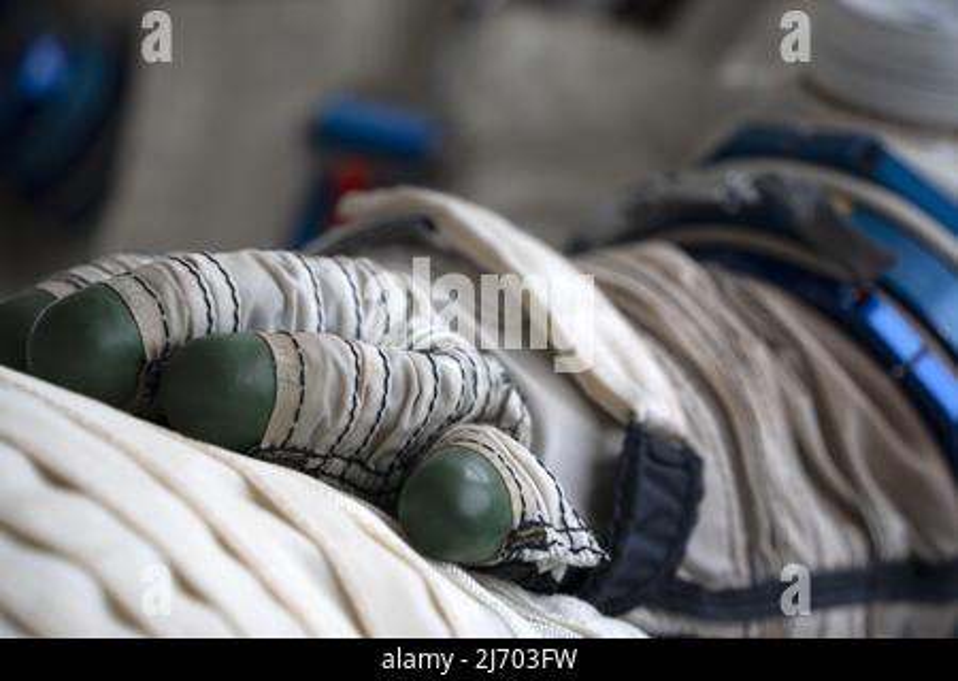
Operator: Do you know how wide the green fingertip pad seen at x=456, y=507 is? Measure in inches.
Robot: Probably around 1.0 in.
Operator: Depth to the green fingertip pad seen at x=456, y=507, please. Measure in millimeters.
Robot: It's about 493 mm away.
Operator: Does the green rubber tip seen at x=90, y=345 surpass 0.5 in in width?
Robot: yes
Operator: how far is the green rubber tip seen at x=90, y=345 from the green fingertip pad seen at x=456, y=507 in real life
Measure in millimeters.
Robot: Around 88 mm, point to point.
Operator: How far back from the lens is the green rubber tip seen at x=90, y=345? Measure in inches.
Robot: 19.2 in from the camera.
